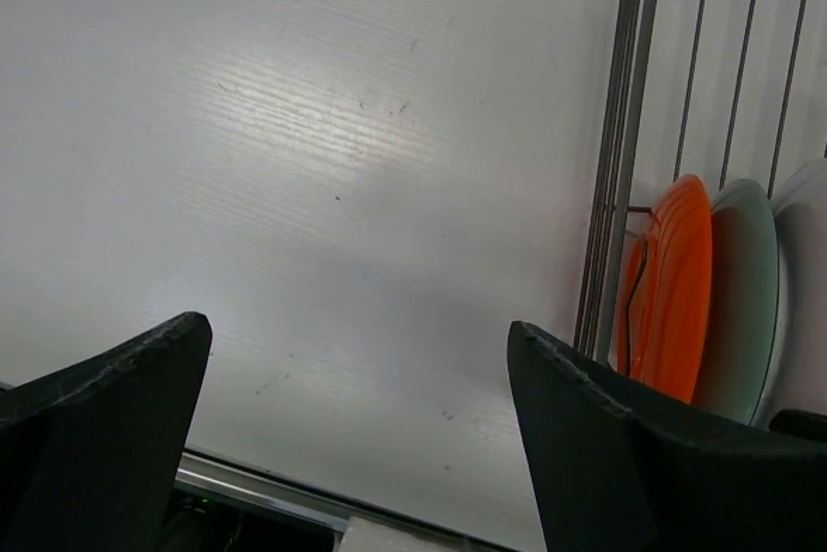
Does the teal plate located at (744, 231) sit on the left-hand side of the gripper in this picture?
No.
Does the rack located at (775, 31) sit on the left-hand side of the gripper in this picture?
No.
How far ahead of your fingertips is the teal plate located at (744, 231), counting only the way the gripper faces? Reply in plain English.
Ignoring sideways offset, the teal plate located at (744, 231) is ahead of the fingertips along the gripper's axis by 3.5 in.
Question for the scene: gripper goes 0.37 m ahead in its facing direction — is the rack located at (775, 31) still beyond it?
No.
